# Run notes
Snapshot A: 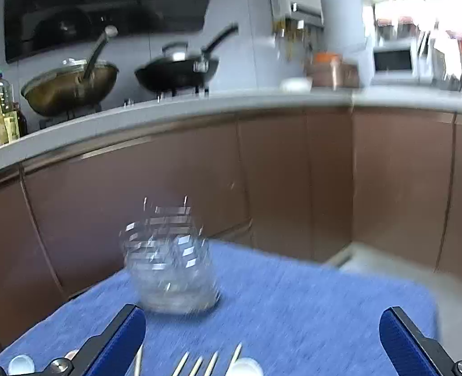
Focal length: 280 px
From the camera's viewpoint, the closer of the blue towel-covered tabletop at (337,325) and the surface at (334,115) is the blue towel-covered tabletop at (337,325).
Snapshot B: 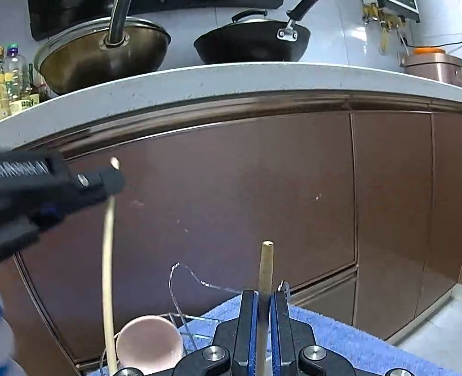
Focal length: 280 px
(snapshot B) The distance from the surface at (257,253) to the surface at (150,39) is 0.48 meters.
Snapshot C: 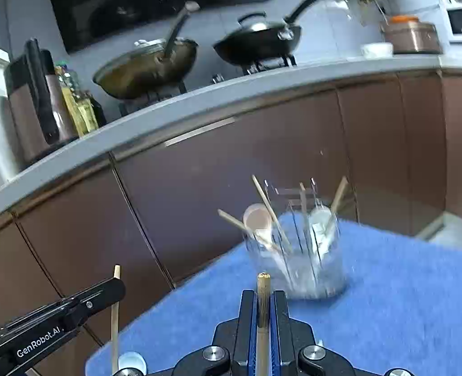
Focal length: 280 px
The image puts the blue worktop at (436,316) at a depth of 0.27 meters.
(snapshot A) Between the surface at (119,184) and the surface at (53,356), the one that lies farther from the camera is the surface at (119,184).
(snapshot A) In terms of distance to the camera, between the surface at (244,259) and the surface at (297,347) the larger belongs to the surface at (244,259).
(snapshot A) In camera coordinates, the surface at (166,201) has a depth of 0.68 meters.
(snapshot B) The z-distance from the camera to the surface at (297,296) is 0.46 meters.
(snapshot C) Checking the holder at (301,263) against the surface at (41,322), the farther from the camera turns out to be the holder at (301,263).
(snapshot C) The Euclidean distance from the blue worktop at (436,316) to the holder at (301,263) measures 0.21 meters.
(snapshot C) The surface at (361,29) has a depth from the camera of 1.28 meters.
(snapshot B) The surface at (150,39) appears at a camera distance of 0.51 meters.
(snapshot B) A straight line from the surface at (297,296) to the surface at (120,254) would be 0.31 meters long.
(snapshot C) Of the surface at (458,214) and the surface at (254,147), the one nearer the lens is the surface at (254,147).
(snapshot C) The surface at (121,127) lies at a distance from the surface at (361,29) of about 1.45 meters.
